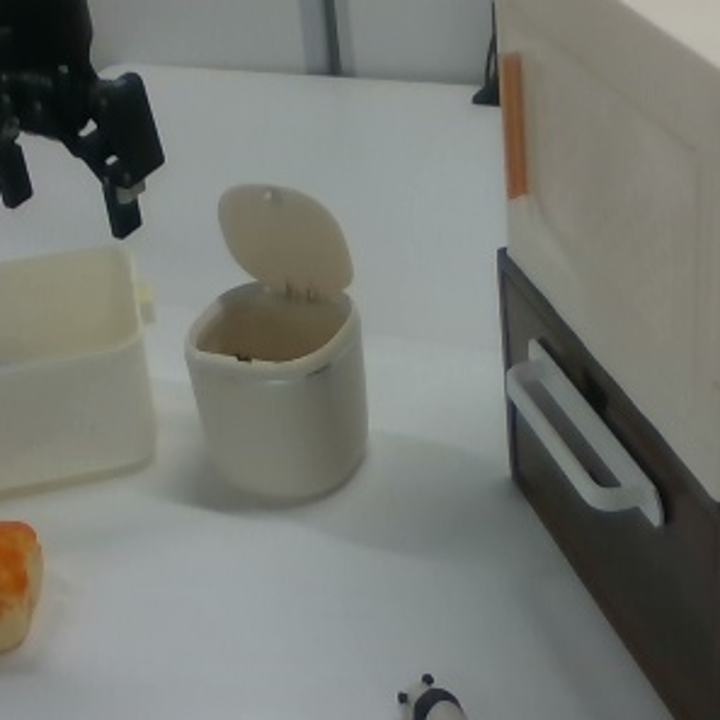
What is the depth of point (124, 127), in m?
0.838
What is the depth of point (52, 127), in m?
0.863
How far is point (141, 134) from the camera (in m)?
0.851
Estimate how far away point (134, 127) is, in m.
0.845
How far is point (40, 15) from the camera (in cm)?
81.2
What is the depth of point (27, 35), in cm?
81.6
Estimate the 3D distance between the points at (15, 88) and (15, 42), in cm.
5.6
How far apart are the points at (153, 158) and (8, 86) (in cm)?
9.8
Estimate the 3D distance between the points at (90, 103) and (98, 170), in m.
0.040
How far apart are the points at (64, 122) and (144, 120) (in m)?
0.048
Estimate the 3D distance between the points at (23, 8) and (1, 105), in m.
0.082
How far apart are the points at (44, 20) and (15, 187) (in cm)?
15.2
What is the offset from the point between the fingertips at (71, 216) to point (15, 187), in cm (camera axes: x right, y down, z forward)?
-3.8, -2.0, 1.3
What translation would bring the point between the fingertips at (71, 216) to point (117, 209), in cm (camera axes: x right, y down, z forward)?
3.4, 0.1, -4.2
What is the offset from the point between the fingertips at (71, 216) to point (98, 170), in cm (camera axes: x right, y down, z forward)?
2.4, -2.0, -5.9
